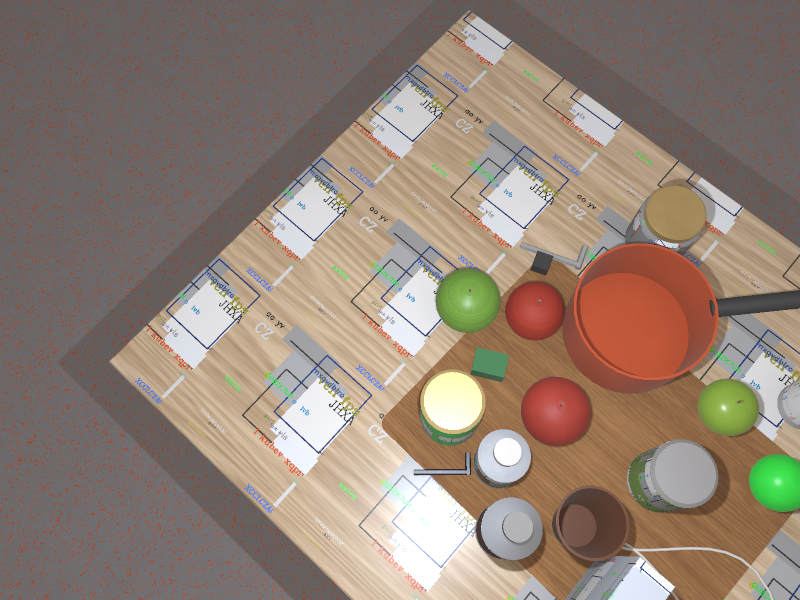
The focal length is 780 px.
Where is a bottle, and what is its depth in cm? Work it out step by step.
Location: (509, 529)
Edge pixels: (495, 502), (522, 557)
Size in pixels = sqrt((522 - 495)**2 + (557 - 502)**2) = 61 px
Actual size ~ 6.1 cm
Distance from the camera = focal length * actual size / size in pixels = 780 * 6.1 / 61 = 78.0 cm
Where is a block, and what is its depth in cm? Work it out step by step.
Location: (489, 364)
Edge pixels: (473, 361), (505, 368)
Size in pixels = sqrt((505 - 473)**2 + (368 - 361)**2) = 33 px
Actual size ~ 4.1 cm
Distance from the camera = focal length * actual size / size in pixels = 780 * 4.1 / 33 = 96.9 cm
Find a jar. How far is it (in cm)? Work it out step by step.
Location: (668, 219)
Edge pixels: (637, 212), (704, 224)
Size in pixels = sqrt((704 - 637)**2 + (224 - 212)**2) = 68 px
Actual size ~ 8.0 cm
Distance from the camera = focal length * actual size / size in pixels = 780 * 8.0 / 68 = 91.8 cm
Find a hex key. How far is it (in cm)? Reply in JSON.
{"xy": [558, 257], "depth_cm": 104.8}
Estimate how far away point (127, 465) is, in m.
1.612
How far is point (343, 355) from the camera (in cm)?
102.2
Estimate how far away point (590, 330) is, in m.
1.018
